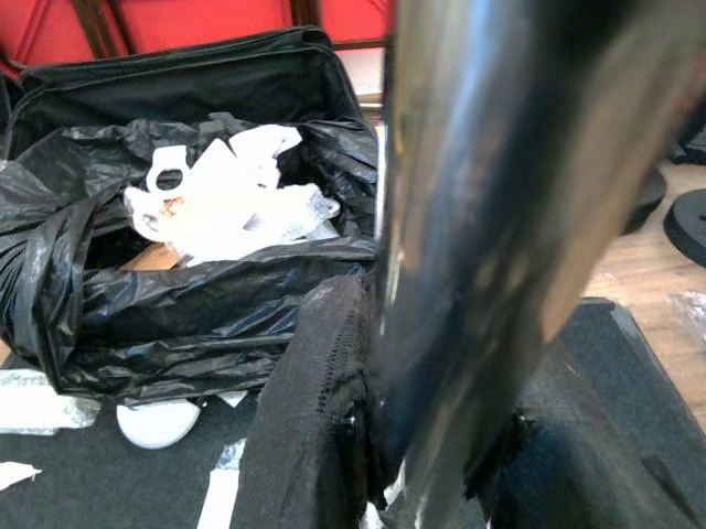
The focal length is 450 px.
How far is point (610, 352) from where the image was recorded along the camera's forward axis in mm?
650

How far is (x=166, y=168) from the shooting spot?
2.268 feet

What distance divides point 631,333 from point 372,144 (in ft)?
1.58

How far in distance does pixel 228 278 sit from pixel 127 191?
258mm

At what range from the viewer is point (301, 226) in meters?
0.56

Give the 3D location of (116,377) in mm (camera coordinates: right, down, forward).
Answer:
(-268, 134, 505)

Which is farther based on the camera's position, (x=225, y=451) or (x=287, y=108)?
(x=287, y=108)

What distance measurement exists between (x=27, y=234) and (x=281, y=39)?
44.3 centimetres

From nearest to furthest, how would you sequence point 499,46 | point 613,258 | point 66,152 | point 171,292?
point 499,46 < point 171,292 < point 66,152 < point 613,258

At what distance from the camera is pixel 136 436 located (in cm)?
53.9

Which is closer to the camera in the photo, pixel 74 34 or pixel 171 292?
pixel 171 292

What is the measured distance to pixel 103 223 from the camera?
560 mm

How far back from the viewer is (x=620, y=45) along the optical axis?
4.2 cm

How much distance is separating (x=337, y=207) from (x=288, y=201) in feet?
0.26

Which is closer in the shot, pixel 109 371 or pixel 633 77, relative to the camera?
pixel 633 77

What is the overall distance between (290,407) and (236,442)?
555mm

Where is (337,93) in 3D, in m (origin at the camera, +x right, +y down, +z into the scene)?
(-0.025, -0.253, 0.684)

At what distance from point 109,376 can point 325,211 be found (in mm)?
315

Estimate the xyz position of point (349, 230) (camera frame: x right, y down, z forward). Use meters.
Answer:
(-0.006, -0.038, 0.612)

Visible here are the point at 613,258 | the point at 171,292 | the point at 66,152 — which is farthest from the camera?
the point at 613,258

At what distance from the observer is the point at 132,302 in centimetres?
48.5

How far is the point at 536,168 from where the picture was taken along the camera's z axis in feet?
0.15

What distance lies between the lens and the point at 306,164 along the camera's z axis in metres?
0.62
